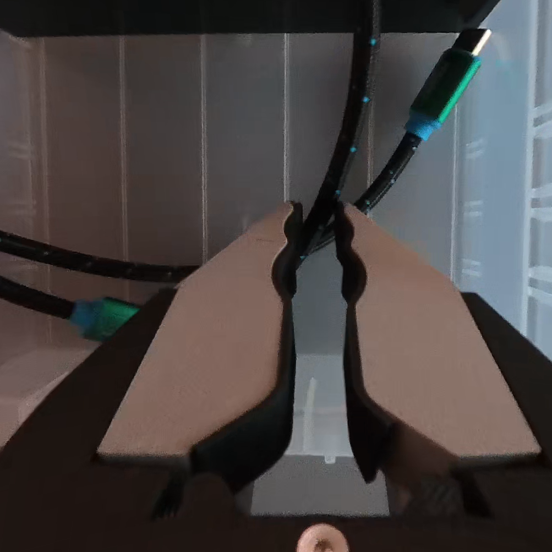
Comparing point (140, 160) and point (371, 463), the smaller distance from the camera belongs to point (371, 463).
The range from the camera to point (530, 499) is 6 cm.
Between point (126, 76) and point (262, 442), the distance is 17 cm.
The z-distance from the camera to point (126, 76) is 19 cm.
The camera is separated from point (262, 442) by 7 cm.
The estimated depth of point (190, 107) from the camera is 18 cm.
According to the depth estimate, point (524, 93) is 13 cm from the camera.
